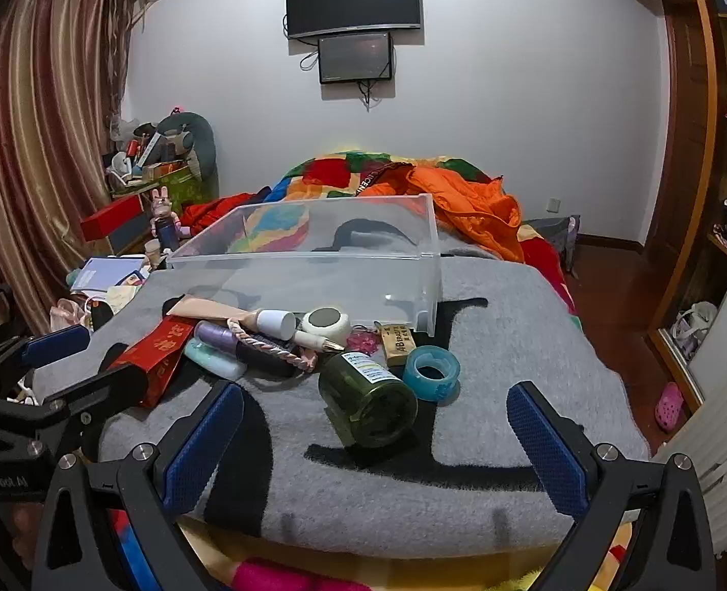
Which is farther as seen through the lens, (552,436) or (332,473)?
(332,473)

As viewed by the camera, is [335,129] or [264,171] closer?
[335,129]

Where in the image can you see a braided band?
[266,347]

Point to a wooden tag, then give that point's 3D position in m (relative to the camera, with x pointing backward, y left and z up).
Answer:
[397, 341], at (-0.245, -0.026, -0.036)

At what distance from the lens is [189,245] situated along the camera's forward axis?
301 mm

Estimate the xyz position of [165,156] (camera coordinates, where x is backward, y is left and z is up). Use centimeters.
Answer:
(-154.3, 124.2, 86.5)

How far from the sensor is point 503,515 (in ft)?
0.41

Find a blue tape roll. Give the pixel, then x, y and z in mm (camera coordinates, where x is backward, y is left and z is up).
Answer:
(433, 369), at (-230, -52, -56)

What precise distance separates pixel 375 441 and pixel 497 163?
6.224 ft

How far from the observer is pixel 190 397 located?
209mm

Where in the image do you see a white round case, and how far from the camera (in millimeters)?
(326,323), 253 millimeters

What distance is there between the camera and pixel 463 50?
127.7 cm

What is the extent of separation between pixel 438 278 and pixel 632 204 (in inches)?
93.44

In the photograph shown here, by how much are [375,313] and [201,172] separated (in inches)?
75.58

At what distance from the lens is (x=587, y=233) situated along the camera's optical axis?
1.78 meters

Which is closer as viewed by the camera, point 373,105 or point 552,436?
point 552,436

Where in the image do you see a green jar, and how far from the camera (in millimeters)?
(371, 400), 152 millimeters

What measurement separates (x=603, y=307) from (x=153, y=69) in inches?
124.93

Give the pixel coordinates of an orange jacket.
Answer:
(461, 203)

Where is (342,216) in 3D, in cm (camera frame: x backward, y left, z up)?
(-38.0, 2.6, 9.7)

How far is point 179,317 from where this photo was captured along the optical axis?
266 mm

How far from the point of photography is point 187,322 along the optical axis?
26.0 centimetres

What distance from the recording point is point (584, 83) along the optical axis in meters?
1.21
